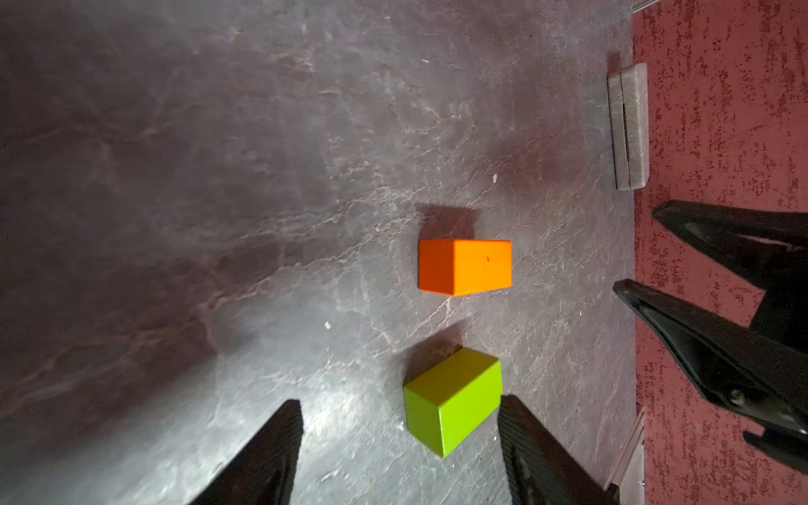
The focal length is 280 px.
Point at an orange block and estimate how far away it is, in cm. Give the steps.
Location: (465, 267)
Endpoints: (464, 295), (465, 239)
Size in pixels = √((465 - 464)² + (295 - 239)²) = 56 px
True size ≈ 3.0 cm
Distance = focal length · true size / size in pixels = 280 · 3.0 / 56 = 15.0 cm
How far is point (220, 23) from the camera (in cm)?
10.9
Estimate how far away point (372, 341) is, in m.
0.156
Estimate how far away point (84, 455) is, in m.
0.088
